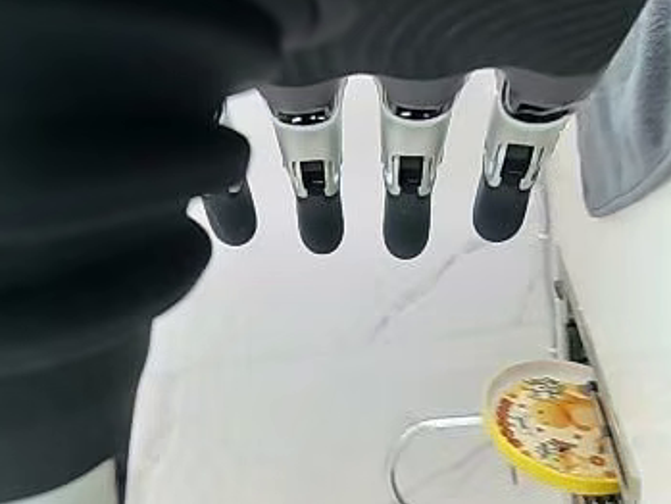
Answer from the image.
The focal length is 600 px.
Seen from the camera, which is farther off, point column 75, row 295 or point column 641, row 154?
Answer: point column 641, row 154
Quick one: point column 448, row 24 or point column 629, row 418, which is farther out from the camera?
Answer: point column 629, row 418
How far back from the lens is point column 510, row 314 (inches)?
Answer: 38.8
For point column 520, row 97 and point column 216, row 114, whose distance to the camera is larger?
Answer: point column 520, row 97
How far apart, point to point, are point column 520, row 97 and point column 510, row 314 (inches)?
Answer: 35.8
